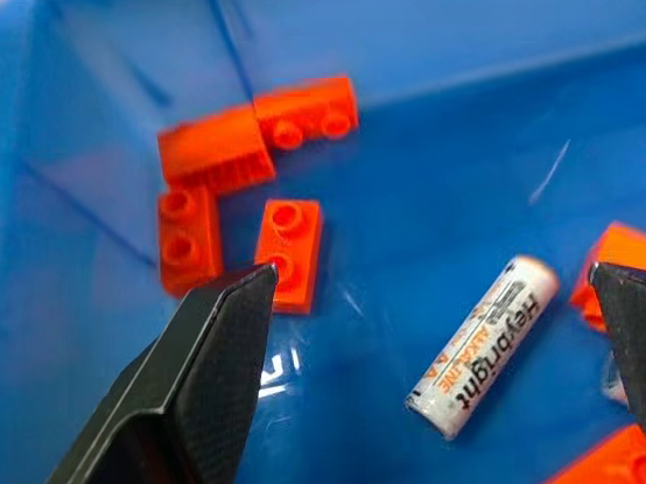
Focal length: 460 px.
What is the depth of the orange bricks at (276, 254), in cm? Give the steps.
Physical span ≈ 1.8 cm
Endpoints: (255, 251), (317, 260)
Apparent span = √((317 − 255)² + (260 − 251)²) = 63 px
Distance from the camera = focal length × physical span / apparent span = 460 × 1.8 / 63 = 13.1 cm
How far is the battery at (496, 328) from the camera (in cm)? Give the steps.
Physical span ≈ 5.2 cm
Endpoints: (428, 420), (544, 264)
Apparent span = √((544 − 428)² + (420 − 264)²) = 194 px
Distance from the camera = focal length × physical span / apparent span = 460 × 5.2 / 194 = 12.3 cm
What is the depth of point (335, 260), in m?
0.140
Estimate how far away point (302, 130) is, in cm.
15.7
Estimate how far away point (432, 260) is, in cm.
13.9
